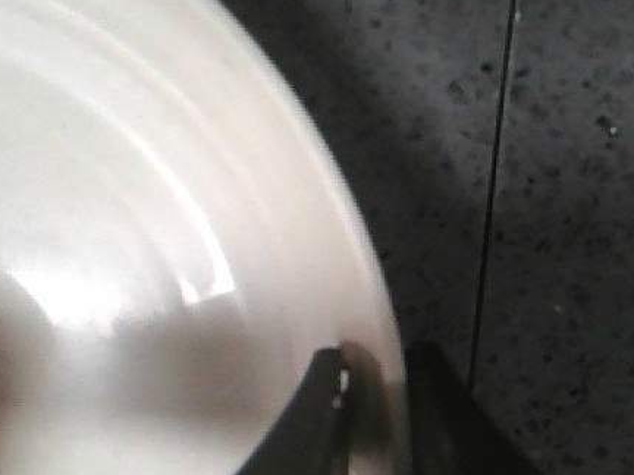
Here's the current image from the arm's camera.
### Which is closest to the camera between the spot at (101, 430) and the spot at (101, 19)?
spot at (101, 19)

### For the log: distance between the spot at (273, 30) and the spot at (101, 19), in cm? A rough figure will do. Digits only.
3

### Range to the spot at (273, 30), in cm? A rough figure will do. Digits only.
13

